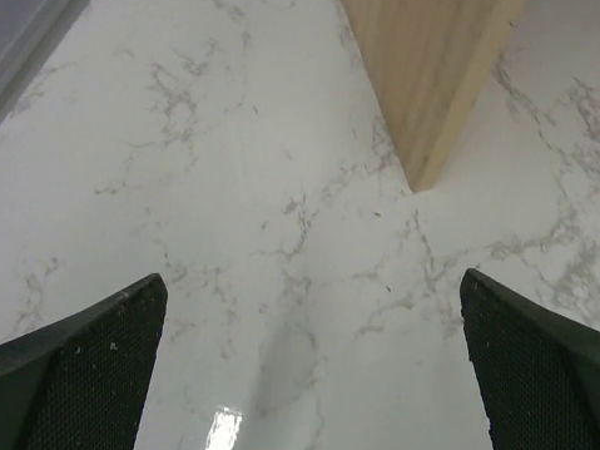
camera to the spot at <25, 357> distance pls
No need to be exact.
I'd estimate 9 cm.
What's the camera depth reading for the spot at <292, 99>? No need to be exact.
Close to 36 cm.
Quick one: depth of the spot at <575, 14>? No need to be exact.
The camera is 40 cm from the spot at <575, 14>.
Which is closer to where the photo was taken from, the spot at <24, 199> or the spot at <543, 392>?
The spot at <543, 392> sits closer.
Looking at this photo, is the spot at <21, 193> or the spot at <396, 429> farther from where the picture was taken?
The spot at <21, 193> lies farther out.
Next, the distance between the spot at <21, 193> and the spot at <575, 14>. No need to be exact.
~45 cm
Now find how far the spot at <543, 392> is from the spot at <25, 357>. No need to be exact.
About 10 cm.
